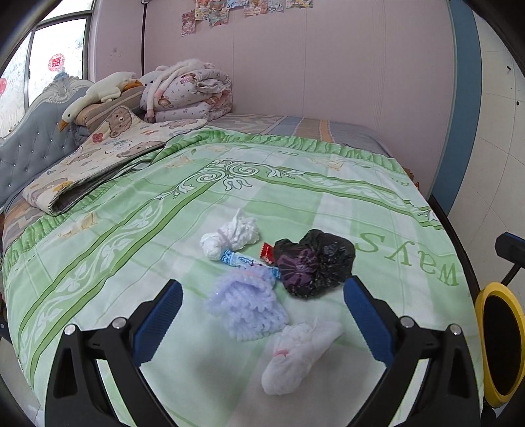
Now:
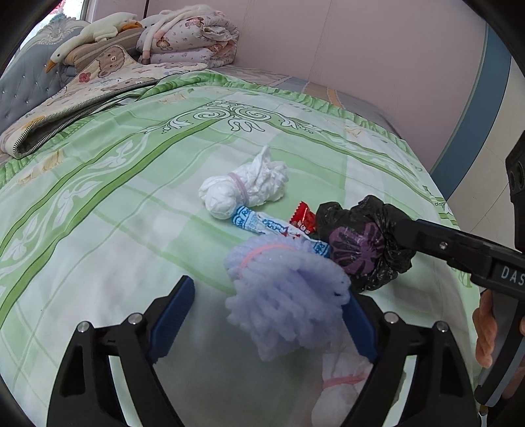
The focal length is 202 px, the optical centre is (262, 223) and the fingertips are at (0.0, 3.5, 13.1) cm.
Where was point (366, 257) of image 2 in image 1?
[302, 272]
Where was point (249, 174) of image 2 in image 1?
[230, 229]
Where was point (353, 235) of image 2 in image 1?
[291, 259]
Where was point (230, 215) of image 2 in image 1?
[219, 257]
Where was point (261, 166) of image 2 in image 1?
[237, 223]
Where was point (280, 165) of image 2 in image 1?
[251, 220]
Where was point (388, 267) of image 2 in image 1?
[324, 278]
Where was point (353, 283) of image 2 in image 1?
[297, 290]
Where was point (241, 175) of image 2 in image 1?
[224, 231]
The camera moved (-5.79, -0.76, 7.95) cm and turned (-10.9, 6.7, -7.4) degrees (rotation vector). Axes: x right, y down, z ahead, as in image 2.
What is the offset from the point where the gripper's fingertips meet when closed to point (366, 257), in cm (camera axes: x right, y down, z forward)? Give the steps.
Same point in image 1: (302, 272)
Lens distortion: too large to triangulate
Depth ≈ 11.6 cm
Right of the camera ≈ 6.6 cm
Down from the camera ≈ 2.2 cm
Offset = (right, down, depth) - fingertips = (6.6, 2.2, 11.6) - (0.0, 3.5, 13.1) = (6.6, -1.3, -1.5) cm
If I closed now, would that point be between the fingertips? no
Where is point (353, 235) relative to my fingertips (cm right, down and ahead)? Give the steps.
Same point in image 1: (291, 259)
Lens distortion: too large to triangulate
Depth ≈ 12.1 cm
Right of the camera ≈ 5.8 cm
Down from the camera ≈ 0.8 cm
Offset = (right, down, depth) - fingertips = (5.8, 0.8, 12.1) - (0.0, 3.5, 13.1) = (5.8, -2.7, -1.0) cm
If I closed now, would that point be between the fingertips? no
